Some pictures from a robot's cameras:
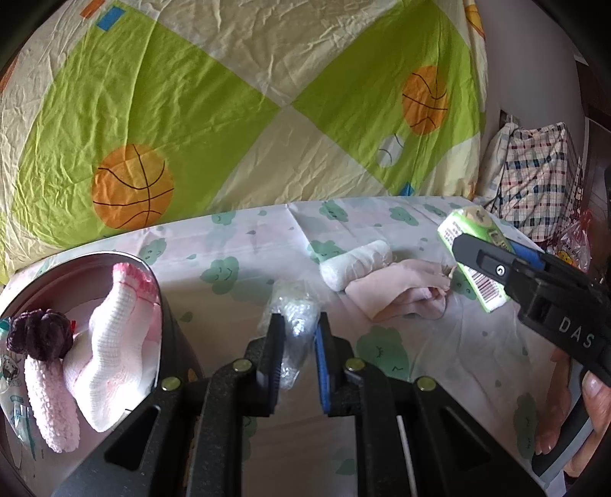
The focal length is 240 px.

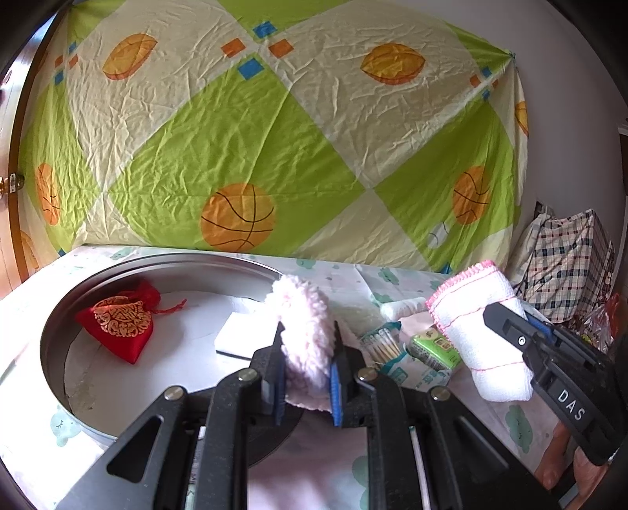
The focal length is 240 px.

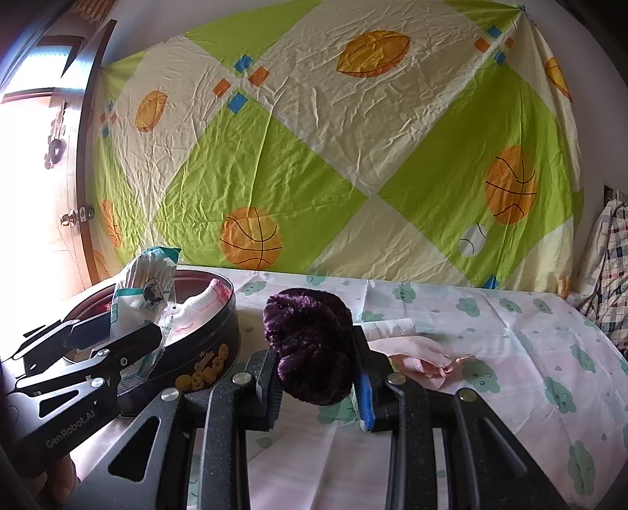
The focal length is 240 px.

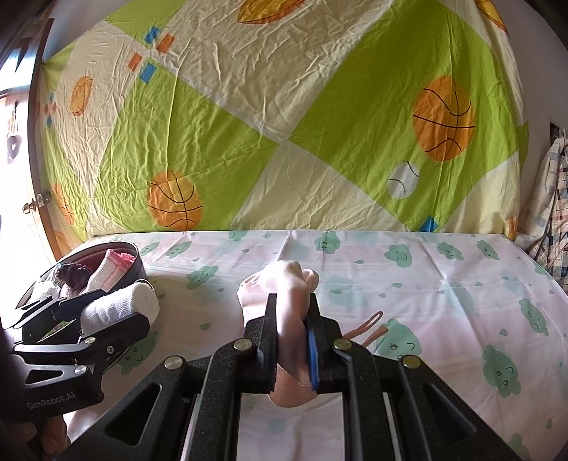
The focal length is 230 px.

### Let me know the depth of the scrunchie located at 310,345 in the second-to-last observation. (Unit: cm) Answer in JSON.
{"result_cm": 8.8}

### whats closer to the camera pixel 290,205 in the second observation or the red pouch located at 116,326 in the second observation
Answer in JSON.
{"result": "red pouch located at 116,326 in the second observation"}

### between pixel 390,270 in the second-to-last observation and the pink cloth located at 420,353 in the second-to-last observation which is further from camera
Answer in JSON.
{"result": "pixel 390,270 in the second-to-last observation"}

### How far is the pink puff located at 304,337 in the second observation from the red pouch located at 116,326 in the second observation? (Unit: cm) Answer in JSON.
{"result_cm": 20.8}

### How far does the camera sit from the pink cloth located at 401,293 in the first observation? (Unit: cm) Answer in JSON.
{"result_cm": 19.6}

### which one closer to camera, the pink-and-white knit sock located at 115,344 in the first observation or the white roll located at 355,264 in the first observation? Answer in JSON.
{"result": "pink-and-white knit sock"}

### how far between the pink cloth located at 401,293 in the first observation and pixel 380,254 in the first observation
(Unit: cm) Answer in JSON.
{"result_cm": 5.1}

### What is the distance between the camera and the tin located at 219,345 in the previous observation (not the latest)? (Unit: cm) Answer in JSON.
{"result_cm": 22.8}

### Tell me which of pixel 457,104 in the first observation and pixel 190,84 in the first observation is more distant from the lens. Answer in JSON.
{"result": "pixel 457,104 in the first observation"}

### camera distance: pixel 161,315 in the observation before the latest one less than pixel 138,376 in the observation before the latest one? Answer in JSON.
{"result": false}

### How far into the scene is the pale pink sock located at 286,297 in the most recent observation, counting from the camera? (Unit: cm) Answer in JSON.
{"result_cm": 9.7}

